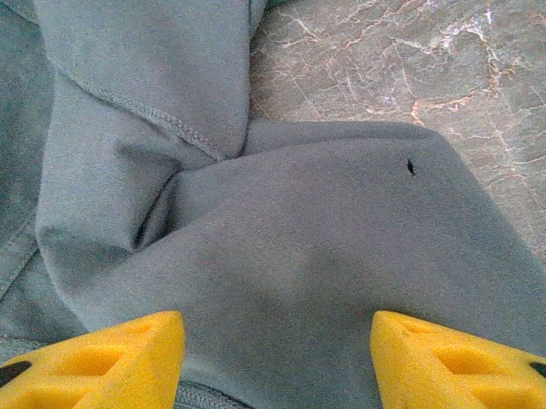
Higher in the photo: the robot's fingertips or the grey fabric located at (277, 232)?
The grey fabric located at (277, 232).
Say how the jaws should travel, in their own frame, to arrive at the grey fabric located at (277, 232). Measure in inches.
0.0 inches to the left, then 0.7 inches up, then 0.8 inches forward.
